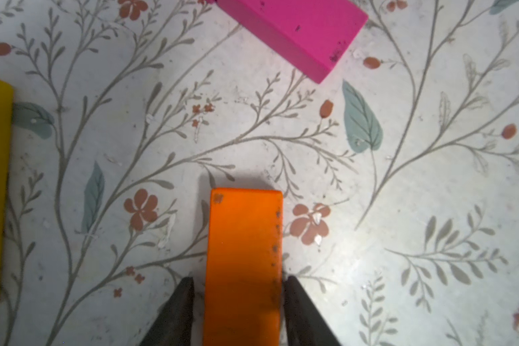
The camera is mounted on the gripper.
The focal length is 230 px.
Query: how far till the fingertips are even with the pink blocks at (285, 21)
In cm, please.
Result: 4.2 cm.
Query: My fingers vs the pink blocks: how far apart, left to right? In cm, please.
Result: Right: 1.9 cm.
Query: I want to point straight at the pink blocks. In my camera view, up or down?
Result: Up.
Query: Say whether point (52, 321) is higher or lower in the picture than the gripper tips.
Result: Lower.
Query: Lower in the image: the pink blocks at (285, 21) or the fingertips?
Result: The fingertips.
